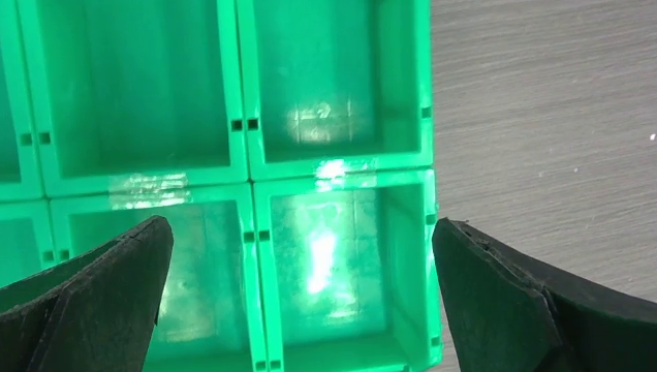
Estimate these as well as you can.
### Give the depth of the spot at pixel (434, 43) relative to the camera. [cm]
Approx. 36.4 cm

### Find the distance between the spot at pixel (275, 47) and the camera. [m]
Approx. 0.341 m

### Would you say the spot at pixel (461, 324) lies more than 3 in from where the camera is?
Yes

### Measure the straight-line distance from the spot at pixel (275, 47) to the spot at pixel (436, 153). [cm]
Approx. 15.9 cm

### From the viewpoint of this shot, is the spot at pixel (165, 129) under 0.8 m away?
Yes

